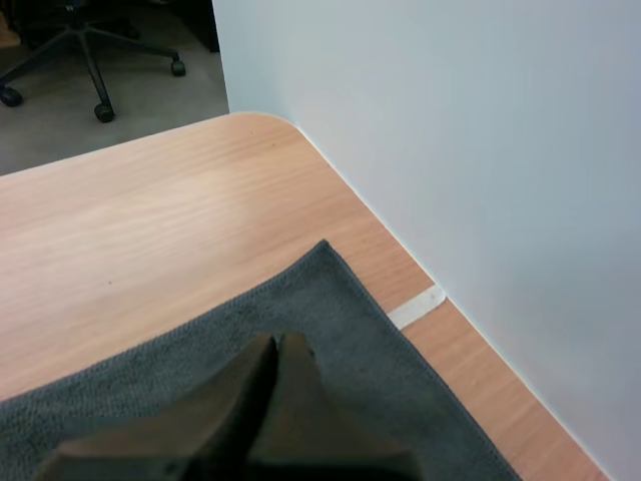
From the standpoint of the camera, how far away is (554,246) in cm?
15.4

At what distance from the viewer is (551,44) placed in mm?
124

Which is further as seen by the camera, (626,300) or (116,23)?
(116,23)

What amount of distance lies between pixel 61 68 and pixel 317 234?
177.9 centimetres

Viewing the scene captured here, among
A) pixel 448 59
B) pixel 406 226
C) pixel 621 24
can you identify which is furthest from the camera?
pixel 406 226

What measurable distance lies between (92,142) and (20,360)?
1.31m

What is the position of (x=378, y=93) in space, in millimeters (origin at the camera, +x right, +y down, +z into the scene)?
(29, -82, 211)

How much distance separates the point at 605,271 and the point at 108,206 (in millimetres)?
269

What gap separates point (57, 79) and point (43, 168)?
1.57 metres

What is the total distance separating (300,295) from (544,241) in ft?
0.41

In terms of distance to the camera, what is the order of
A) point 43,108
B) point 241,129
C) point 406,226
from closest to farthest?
1. point 406,226
2. point 241,129
3. point 43,108

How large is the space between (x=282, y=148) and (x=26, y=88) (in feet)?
5.36

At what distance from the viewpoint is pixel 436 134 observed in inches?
7.31

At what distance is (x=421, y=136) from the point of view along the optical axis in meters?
0.20

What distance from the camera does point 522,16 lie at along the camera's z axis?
0.422 feet

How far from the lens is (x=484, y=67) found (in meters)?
0.15

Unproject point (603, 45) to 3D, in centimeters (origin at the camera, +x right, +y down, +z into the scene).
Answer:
(8.2, -5.8, 11.2)

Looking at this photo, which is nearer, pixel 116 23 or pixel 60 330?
pixel 60 330

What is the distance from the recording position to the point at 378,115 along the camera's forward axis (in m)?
0.22

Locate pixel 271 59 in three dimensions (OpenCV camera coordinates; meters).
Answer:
(-0.042, -0.146, 0.305)

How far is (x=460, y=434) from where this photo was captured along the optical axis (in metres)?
0.18

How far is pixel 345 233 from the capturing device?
0.25 metres

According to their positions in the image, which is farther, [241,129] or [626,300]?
[241,129]
